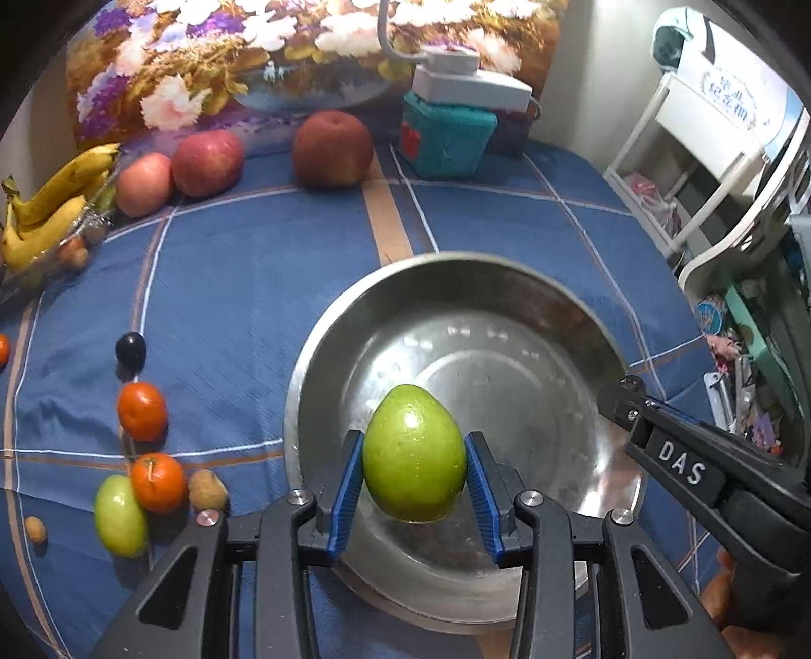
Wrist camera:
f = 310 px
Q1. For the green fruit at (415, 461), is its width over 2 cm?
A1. yes

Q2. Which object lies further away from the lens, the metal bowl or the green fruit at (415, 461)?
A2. The metal bowl, it's more distant.

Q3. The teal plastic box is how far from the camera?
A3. 24.3 cm or so.

